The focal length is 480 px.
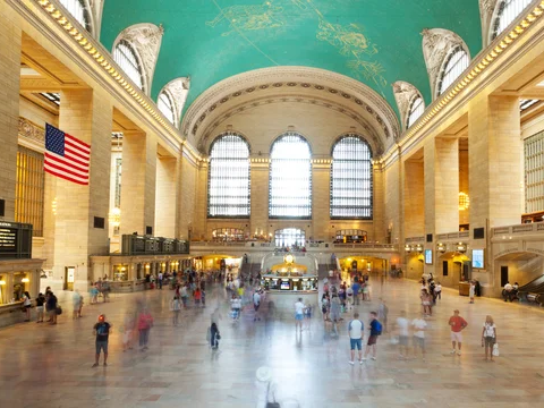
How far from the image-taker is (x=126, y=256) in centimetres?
2486

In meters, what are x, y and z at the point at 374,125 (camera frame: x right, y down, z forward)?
(10.24, -7.85, 47.94)

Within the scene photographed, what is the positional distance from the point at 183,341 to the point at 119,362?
2273 mm

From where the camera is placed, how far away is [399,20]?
29.2m

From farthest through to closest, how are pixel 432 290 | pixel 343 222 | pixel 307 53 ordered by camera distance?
pixel 343 222 > pixel 307 53 > pixel 432 290

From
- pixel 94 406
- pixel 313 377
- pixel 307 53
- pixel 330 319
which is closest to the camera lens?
pixel 94 406

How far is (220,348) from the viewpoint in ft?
36.0

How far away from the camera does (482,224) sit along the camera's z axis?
24.2 metres

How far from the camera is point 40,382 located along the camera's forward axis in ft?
26.9

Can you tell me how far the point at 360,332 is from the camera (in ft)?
30.9

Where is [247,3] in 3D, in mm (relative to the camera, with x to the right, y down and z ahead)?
(-1476, -12230, 29708)

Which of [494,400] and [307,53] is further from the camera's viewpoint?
[307,53]

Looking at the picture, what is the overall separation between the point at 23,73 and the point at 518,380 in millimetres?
24943

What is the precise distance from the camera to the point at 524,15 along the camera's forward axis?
1908 cm

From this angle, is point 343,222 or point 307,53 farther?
point 343,222

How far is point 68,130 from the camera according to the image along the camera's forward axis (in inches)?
952

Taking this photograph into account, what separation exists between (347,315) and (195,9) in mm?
20759

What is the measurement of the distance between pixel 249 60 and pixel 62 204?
20987mm

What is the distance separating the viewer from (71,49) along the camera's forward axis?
21.5 metres

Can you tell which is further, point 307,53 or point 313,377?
point 307,53

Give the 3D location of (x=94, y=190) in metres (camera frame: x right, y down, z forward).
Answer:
(-8.75, -0.64, 24.32)

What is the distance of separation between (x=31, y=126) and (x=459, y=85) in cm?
2617

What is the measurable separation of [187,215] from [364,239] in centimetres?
1808
